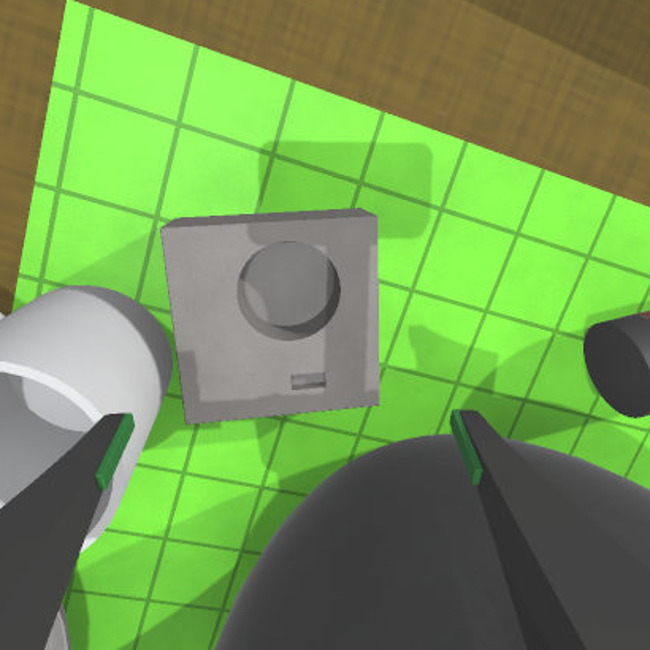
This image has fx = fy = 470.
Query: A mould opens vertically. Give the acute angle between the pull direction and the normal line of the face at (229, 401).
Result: About 0 degrees
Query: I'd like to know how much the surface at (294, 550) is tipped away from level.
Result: About 75 degrees
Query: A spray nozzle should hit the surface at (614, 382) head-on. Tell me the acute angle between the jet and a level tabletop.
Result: About 0 degrees
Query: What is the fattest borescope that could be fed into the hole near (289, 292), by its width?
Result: About 4cm
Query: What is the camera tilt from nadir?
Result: About 21 degrees
